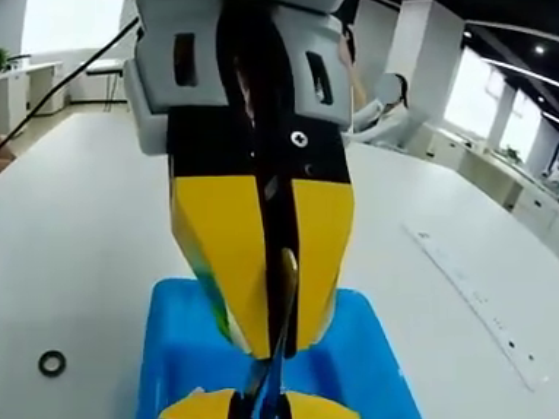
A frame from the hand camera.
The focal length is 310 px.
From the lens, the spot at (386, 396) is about 13 centimeters away.
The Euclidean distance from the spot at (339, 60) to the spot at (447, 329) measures 25 centimeters.
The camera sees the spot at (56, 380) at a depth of 12 centimeters.
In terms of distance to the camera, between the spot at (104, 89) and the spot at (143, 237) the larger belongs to the spot at (104, 89).
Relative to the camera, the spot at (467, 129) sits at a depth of 451 centimeters.
